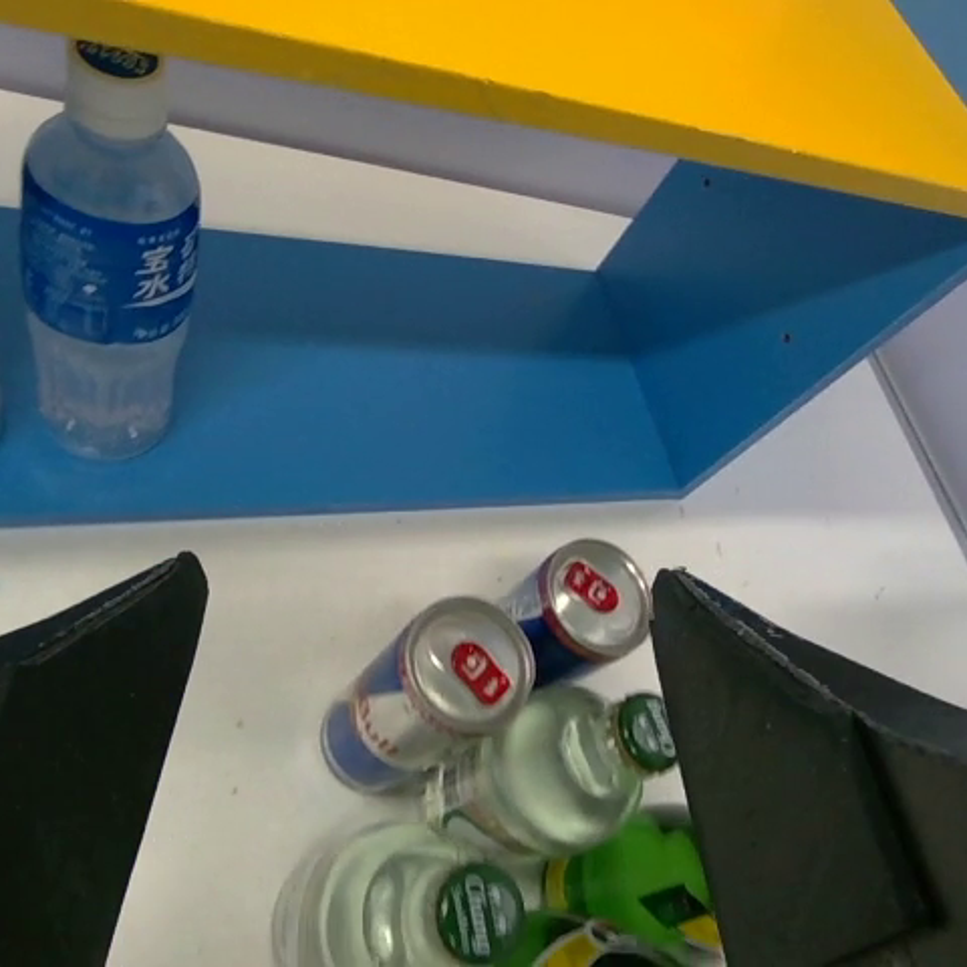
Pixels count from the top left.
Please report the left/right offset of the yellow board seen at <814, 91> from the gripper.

right 14.3cm

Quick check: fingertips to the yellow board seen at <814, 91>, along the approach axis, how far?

23.3cm

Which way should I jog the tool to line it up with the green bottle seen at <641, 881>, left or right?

right

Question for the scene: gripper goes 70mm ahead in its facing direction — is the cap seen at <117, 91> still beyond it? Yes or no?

yes

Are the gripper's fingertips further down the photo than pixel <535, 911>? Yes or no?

no

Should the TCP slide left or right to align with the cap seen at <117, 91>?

left

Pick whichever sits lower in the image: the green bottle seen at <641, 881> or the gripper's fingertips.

the green bottle seen at <641, 881>

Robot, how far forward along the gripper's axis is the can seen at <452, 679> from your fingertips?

4.7cm

